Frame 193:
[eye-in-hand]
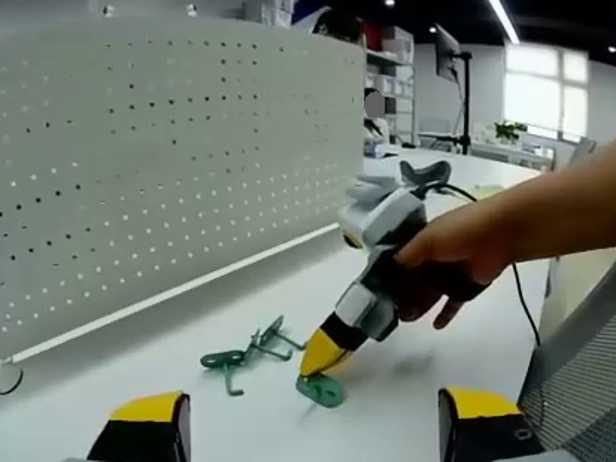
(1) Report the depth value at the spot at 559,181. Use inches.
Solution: about 7.3 inches
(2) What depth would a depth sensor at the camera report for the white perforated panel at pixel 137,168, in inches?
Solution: about 13.0 inches
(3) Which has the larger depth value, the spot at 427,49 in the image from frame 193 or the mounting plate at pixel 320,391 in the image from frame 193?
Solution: the spot at 427,49 in the image from frame 193
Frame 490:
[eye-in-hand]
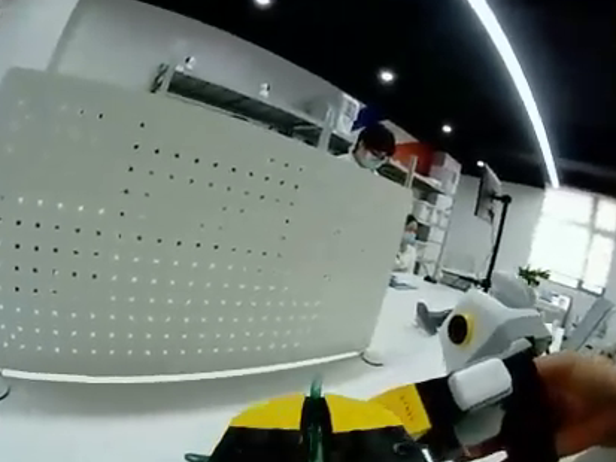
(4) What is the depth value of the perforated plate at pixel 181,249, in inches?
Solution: about 14.5 inches
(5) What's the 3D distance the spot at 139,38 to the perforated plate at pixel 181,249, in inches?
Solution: about 109.0 inches
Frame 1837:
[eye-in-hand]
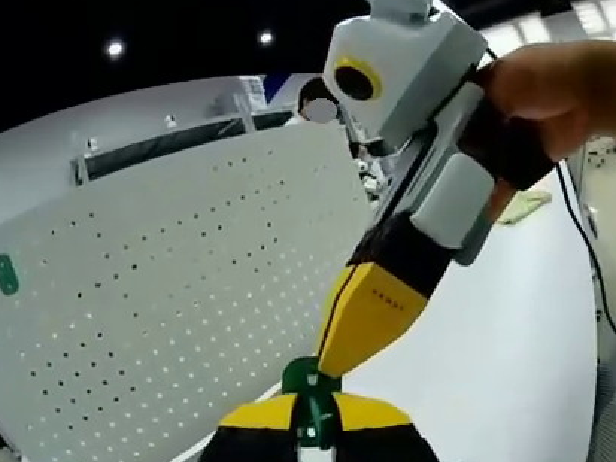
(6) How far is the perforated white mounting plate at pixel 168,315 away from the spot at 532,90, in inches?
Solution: about 16.0 inches
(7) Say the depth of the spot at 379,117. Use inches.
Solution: about 6.2 inches
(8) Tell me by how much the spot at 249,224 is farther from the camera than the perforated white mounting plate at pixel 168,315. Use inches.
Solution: about 3.7 inches
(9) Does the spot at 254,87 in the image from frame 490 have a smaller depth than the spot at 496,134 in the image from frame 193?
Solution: yes
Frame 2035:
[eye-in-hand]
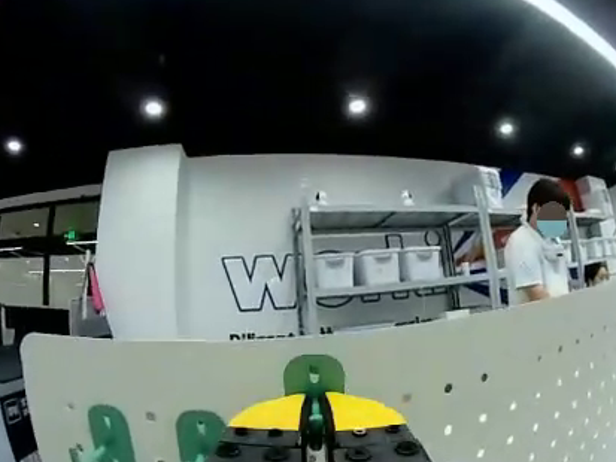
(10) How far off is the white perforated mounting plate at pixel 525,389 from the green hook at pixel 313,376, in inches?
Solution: about 5.8 inches
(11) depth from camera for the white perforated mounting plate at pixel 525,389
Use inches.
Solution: about 5.8 inches
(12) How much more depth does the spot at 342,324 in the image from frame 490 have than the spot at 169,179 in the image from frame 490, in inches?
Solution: about 9.7 inches
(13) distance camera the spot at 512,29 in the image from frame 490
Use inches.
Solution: about 75.7 inches
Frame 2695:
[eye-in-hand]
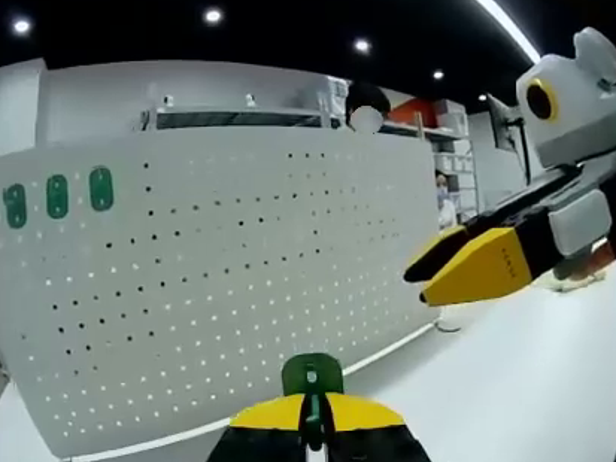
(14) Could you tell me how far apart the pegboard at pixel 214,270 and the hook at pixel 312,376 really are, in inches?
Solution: about 10.0 inches
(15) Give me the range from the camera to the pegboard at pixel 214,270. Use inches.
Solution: about 13.6 inches
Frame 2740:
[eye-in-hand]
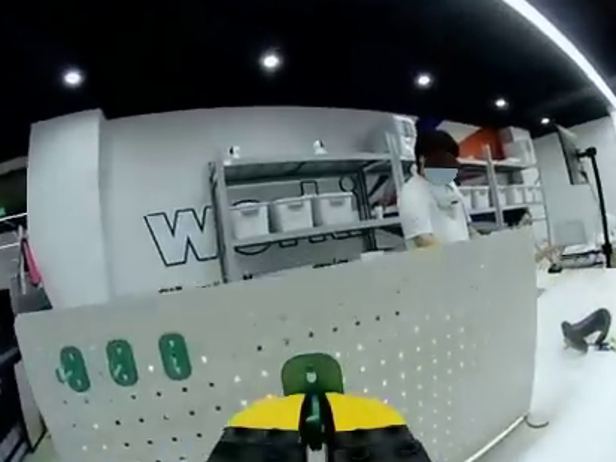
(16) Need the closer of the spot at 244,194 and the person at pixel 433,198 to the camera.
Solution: the person at pixel 433,198
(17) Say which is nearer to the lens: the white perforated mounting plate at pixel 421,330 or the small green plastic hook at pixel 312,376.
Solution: the small green plastic hook
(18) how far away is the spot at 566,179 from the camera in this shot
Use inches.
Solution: about 149.8 inches
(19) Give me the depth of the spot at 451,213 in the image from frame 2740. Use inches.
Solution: about 62.3 inches
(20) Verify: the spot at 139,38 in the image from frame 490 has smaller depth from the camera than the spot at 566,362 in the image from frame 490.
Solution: no
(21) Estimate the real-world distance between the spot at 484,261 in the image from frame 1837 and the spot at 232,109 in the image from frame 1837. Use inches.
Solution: about 107.2 inches
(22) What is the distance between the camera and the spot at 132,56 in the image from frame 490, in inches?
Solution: about 82.6 inches
